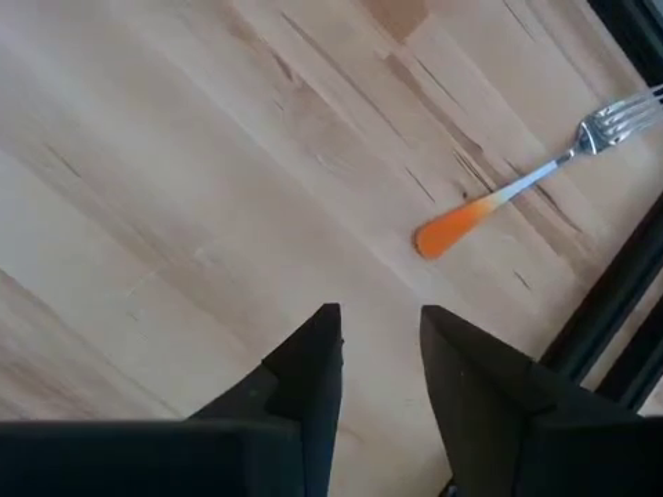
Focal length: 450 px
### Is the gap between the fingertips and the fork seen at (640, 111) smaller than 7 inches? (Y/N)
N

